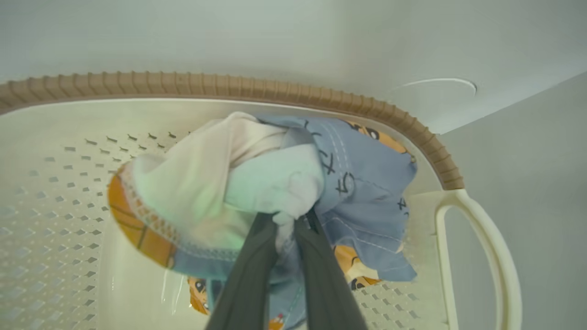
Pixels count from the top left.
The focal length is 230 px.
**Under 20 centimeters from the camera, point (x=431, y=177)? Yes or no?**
Yes.

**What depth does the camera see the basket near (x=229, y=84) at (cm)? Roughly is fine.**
12 centimeters.

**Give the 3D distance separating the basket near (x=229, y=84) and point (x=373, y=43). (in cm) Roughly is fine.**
8 centimeters.

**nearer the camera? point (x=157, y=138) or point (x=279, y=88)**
Point (x=279, y=88).

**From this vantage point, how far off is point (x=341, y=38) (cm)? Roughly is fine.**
11 centimeters.

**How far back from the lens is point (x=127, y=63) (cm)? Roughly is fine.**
11 centimeters.

